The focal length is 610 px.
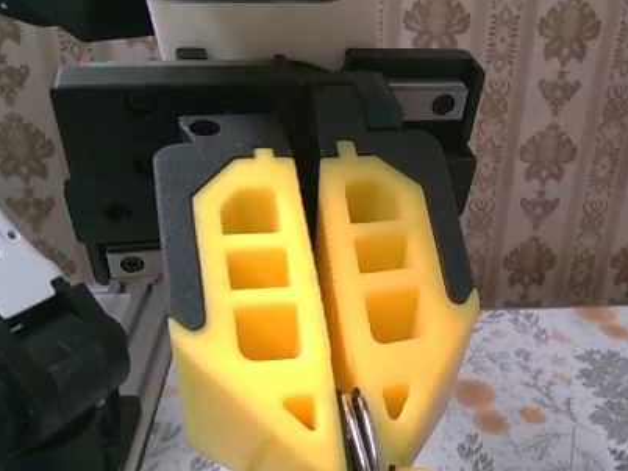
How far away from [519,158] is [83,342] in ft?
1.651

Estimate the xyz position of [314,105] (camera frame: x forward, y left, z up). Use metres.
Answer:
(0.131, 0.000, 0.027)

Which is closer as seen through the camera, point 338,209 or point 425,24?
point 338,209

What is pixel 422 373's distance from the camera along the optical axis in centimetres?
10.2

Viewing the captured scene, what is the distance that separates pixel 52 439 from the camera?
1.238 feet

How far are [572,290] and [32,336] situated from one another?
627 millimetres

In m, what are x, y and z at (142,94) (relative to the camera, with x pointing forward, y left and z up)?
(0.130, 0.035, 0.029)

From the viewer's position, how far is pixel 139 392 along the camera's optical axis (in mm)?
531

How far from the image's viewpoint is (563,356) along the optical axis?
1.879 feet

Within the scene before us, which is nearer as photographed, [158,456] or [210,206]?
[210,206]

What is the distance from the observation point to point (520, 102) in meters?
0.653

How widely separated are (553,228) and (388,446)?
678 millimetres

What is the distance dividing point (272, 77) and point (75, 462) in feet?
1.115

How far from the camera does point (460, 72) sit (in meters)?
0.160

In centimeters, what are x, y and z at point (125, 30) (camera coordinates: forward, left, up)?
(22.7, 6.6, 7.2)

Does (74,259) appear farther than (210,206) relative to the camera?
Yes

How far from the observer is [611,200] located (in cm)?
70.1

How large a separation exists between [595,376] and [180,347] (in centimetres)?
53.9

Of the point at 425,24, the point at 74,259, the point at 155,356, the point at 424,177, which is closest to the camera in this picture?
the point at 424,177

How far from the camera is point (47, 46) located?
0.616m

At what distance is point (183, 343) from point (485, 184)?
0.632 m

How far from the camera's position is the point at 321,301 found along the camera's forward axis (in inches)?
4.17

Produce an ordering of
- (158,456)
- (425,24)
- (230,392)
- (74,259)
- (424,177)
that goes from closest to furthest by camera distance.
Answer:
1. (230,392)
2. (424,177)
3. (158,456)
4. (425,24)
5. (74,259)
